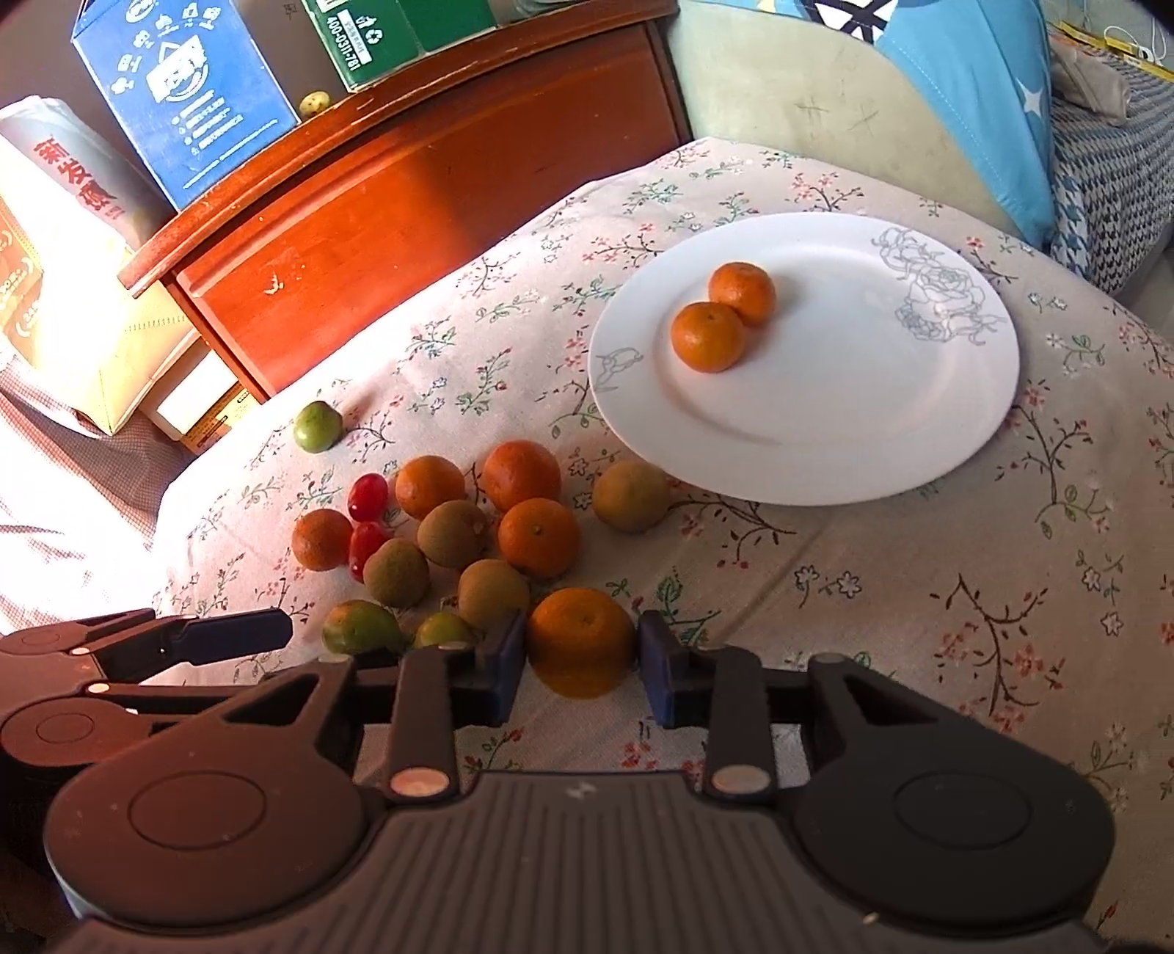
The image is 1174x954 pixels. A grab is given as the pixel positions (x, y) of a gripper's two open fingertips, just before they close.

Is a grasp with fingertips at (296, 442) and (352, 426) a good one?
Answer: Yes

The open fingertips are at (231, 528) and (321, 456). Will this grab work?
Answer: No

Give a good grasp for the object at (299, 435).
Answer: [[277, 467], [373, 402]]

